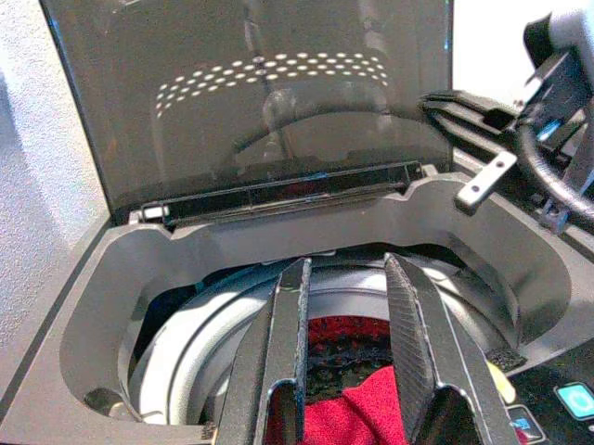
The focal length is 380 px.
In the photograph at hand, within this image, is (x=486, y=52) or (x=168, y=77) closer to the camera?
(x=168, y=77)

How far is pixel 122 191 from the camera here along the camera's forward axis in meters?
0.45

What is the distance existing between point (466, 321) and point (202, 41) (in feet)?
1.46

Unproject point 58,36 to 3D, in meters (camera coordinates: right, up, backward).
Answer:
(-0.243, 0.184, -0.373)

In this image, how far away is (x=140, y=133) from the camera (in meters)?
0.43

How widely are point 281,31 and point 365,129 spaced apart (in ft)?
0.50

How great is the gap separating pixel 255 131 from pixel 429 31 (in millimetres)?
238

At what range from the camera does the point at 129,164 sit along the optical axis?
1.436ft

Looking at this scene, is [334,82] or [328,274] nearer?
[334,82]

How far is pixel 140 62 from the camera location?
1.312ft

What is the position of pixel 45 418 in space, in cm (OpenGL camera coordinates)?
(-15.6, -12.2, -22.6)

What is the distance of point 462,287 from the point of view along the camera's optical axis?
46.7cm

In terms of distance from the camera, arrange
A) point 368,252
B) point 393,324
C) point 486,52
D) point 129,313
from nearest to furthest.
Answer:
point 393,324
point 129,313
point 368,252
point 486,52

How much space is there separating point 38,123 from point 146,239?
0.968 feet

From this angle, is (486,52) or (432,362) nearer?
(432,362)

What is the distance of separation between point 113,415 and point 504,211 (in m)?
0.39

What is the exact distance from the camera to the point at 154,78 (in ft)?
1.34

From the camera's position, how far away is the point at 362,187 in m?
0.48

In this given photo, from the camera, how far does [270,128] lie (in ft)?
1.50

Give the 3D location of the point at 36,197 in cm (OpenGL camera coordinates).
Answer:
(-40.0, 3.3, -56.1)

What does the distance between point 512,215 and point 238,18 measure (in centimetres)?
35.4

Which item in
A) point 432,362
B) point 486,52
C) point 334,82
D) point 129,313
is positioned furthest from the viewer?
point 486,52

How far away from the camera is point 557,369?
0.21 meters
